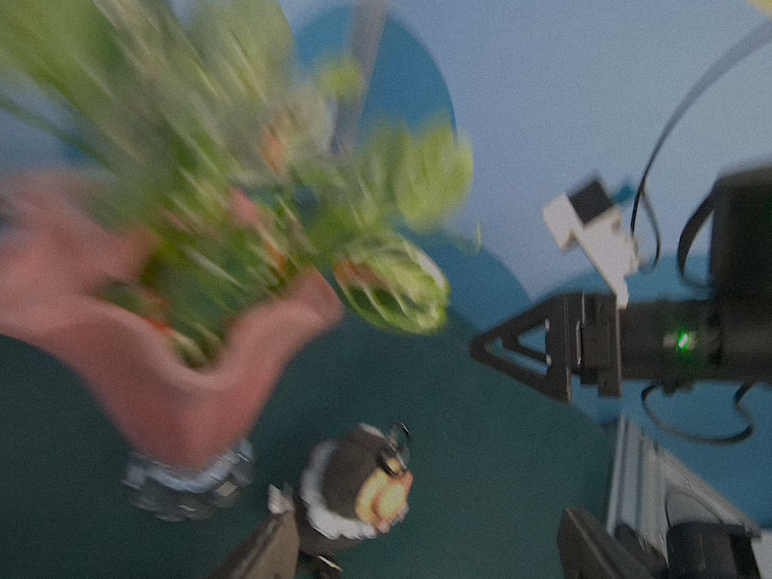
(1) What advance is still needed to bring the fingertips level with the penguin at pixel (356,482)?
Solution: About 12.1 cm, forward only.
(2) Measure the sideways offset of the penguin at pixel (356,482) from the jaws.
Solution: Close to 6.1 cm left.
